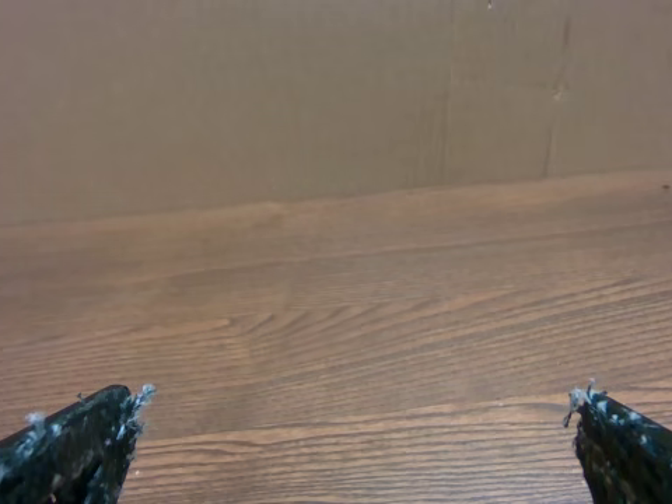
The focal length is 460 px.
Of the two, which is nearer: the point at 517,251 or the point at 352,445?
the point at 352,445

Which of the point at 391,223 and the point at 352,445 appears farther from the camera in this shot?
the point at 391,223

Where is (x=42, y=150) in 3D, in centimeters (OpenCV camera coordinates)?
(-36.4, -12.6, 58.3)

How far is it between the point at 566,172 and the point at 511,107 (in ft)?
0.430

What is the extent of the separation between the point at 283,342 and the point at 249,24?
0.363 meters

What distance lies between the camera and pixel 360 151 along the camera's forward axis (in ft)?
1.941

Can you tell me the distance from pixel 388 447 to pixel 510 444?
74 millimetres

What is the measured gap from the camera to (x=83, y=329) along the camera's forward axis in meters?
0.414

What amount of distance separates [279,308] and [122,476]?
12.51 inches

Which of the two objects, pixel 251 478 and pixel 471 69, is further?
pixel 471 69

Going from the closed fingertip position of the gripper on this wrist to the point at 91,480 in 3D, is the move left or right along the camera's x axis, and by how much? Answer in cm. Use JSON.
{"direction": "left", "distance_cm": 4.9}

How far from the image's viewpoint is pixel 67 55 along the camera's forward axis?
530 mm

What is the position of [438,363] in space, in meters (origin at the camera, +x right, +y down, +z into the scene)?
(0.077, 0.083, 0.333)

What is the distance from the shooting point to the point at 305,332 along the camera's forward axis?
379 millimetres

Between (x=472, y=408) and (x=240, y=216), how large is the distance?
39.4 centimetres

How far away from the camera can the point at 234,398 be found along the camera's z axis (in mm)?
326

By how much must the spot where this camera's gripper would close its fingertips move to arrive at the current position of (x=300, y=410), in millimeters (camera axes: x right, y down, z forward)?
(-29, 74, 214)

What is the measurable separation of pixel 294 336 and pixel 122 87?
38.1cm

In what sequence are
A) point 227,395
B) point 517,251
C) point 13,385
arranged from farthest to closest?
1. point 517,251
2. point 13,385
3. point 227,395

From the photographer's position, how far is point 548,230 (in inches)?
19.17

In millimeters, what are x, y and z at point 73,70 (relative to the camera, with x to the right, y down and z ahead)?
(-301, -209, 538)

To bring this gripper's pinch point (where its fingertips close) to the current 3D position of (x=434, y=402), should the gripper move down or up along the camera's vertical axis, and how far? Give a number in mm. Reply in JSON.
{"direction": "down", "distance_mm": 68}

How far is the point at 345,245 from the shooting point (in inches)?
19.72

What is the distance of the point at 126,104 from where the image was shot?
1.826 feet

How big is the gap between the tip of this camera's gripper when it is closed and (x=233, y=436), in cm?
23.1

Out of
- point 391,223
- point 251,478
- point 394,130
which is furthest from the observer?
point 394,130

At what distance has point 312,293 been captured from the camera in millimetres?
429
